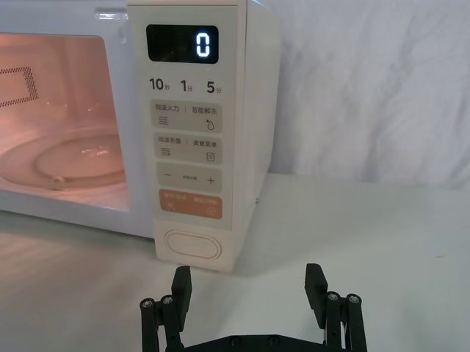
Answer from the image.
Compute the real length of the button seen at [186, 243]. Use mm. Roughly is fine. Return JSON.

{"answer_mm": 56}

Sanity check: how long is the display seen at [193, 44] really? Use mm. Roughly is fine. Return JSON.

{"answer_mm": 51}

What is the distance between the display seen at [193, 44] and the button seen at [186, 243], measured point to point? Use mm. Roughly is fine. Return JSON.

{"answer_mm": 176}

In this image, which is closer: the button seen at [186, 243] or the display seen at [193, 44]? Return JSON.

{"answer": "display"}

